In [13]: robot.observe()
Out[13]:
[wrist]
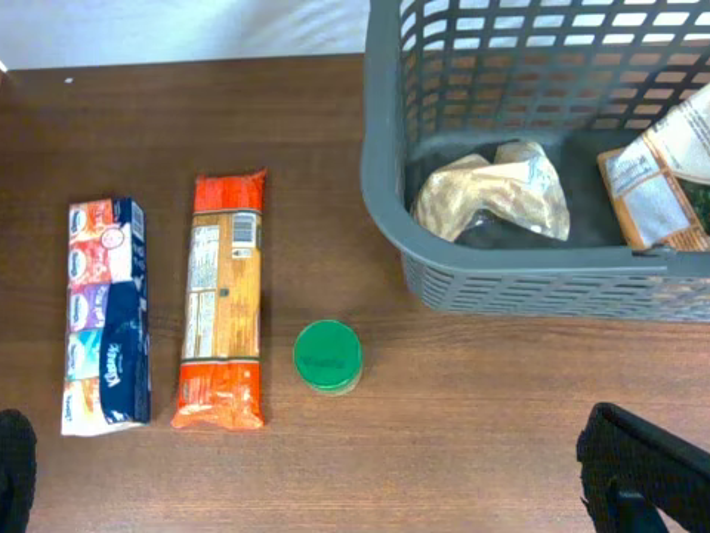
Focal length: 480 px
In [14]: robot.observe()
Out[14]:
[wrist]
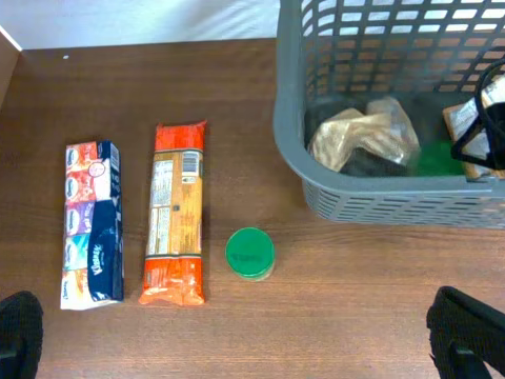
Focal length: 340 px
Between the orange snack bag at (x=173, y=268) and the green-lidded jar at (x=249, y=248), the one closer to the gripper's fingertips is the green-lidded jar.
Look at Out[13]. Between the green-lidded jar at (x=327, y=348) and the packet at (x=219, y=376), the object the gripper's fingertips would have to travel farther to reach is the packet.
